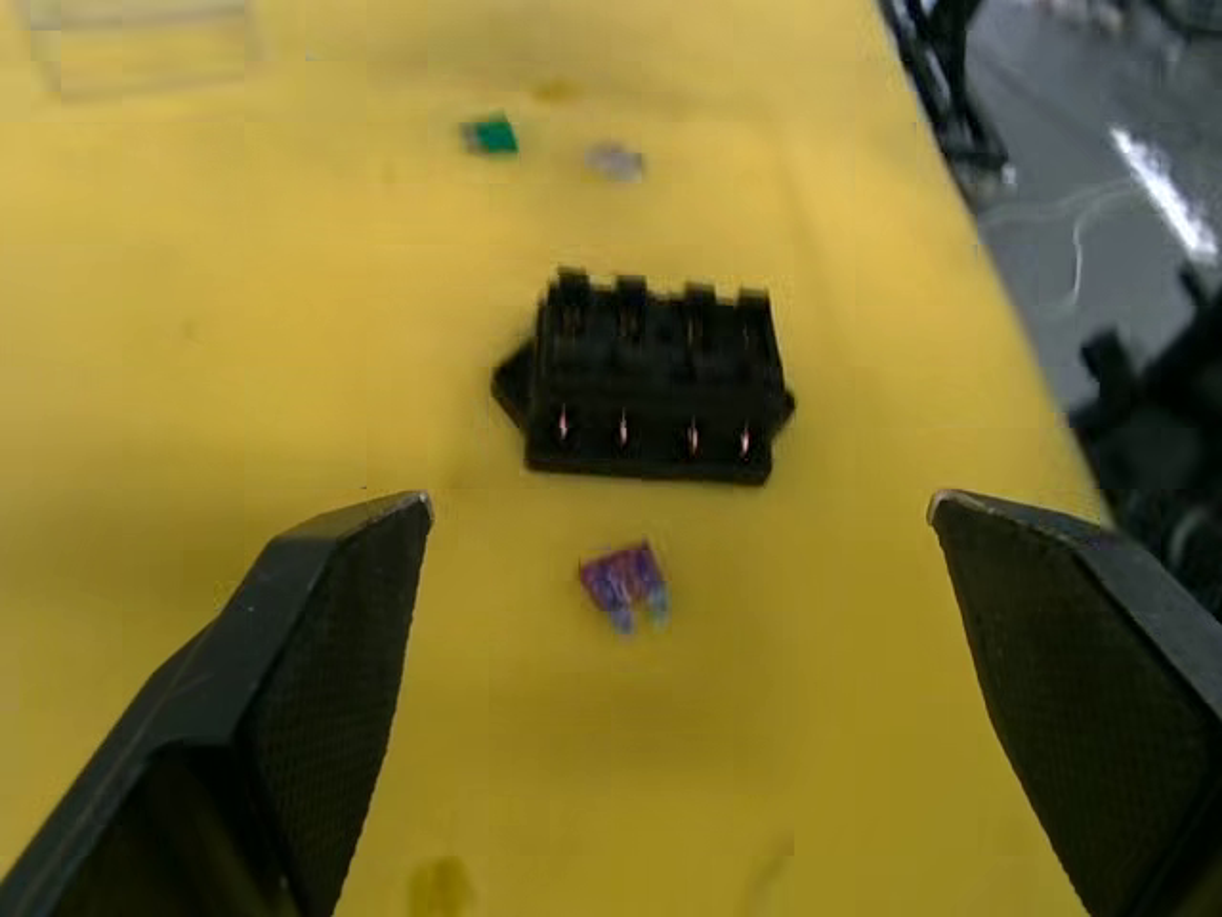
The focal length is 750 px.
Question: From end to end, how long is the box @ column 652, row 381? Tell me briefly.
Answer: It measures roughly 7.6 cm.

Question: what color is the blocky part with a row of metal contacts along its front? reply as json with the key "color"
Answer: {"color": "black"}

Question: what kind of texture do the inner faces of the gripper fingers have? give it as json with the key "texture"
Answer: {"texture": "fine grid of small bumps"}

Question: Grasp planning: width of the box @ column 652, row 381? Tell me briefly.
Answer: Maybe 5.1 cm.

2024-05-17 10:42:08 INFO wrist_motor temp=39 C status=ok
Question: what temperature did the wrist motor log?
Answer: 39 c

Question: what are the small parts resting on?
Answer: a yellow tabletop

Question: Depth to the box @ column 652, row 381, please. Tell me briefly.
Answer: Close to 19.0 cm.

